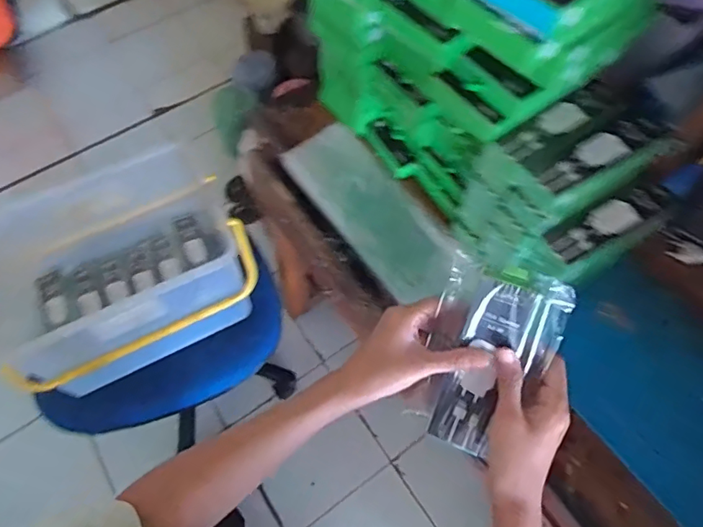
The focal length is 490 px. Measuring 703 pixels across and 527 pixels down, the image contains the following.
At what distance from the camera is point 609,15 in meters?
0.43

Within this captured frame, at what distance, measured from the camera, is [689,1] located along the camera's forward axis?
0.62 metres

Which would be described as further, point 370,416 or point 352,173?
point 370,416

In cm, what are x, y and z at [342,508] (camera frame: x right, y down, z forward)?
(-2.7, 57.4, 119.0)

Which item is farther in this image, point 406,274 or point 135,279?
point 135,279

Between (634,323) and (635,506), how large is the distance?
217 millimetres

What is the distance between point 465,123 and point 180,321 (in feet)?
1.62

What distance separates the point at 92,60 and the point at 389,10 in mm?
1600

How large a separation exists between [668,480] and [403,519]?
2.491ft

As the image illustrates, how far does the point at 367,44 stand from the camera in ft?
1.83

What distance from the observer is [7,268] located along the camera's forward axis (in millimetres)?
1181

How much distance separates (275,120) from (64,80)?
1.36m

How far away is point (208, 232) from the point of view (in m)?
0.86

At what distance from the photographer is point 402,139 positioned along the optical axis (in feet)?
2.08

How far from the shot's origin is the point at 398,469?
1227mm

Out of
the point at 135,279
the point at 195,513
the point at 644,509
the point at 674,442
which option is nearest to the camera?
the point at 195,513

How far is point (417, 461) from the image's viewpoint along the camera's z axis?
1.23m

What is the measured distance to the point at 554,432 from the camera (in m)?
0.38

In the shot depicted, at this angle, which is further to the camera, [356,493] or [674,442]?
[356,493]

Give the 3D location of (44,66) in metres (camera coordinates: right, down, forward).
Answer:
(-1.046, -0.674, 1.576)

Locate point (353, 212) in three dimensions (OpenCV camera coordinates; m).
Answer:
(0.001, -0.068, 0.654)

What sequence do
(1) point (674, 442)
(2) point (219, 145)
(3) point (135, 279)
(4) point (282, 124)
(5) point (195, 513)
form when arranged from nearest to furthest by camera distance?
1. (5) point (195, 513)
2. (1) point (674, 442)
3. (4) point (282, 124)
4. (3) point (135, 279)
5. (2) point (219, 145)

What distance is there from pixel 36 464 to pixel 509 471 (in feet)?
4.16
